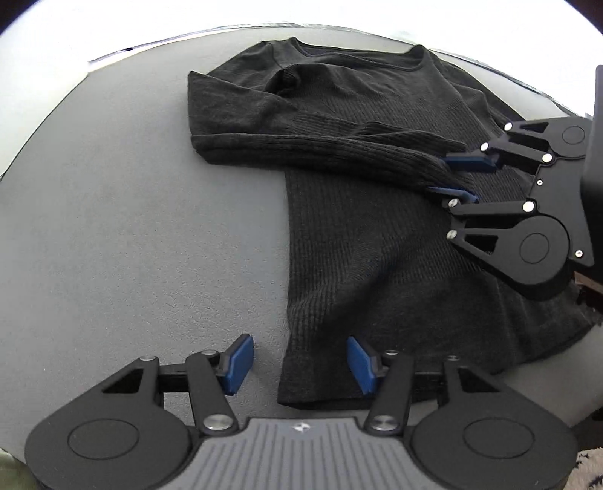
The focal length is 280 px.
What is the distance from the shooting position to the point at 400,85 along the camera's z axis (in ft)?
1.05

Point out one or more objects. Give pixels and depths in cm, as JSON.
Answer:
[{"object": "grey table", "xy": [131, 244], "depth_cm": 19.1}]

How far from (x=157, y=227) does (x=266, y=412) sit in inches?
6.03

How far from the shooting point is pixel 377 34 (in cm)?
43.4

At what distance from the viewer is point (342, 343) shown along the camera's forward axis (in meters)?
0.16

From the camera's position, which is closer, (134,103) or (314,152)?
(314,152)

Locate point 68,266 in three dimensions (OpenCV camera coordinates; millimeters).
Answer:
(-196, -4, 183)

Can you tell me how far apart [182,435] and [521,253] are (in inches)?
6.85

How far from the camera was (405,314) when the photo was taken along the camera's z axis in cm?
17.8

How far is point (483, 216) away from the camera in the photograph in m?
0.17

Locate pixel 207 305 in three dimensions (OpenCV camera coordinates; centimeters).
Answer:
(-5.8, 2.2, 17.3)

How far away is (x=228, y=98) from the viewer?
0.27 metres

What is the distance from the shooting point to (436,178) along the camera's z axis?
0.21 m

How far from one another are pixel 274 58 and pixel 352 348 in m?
0.41

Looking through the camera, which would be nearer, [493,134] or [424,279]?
[424,279]

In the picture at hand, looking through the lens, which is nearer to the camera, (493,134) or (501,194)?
(501,194)

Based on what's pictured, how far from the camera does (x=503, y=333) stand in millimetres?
171

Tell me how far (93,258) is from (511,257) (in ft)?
0.96
